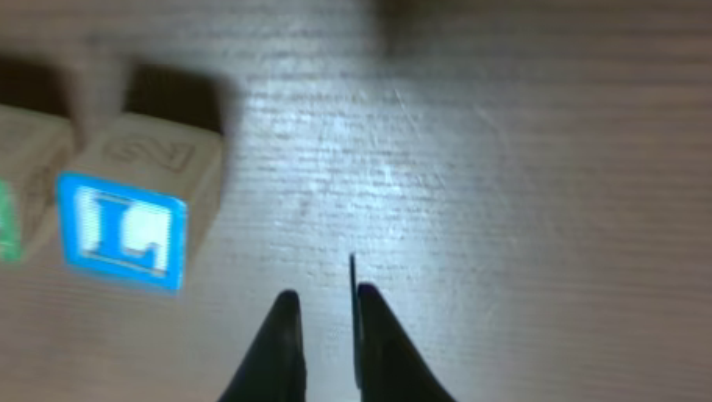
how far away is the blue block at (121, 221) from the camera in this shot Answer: 4.7 inches
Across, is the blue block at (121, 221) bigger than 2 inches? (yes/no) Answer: no
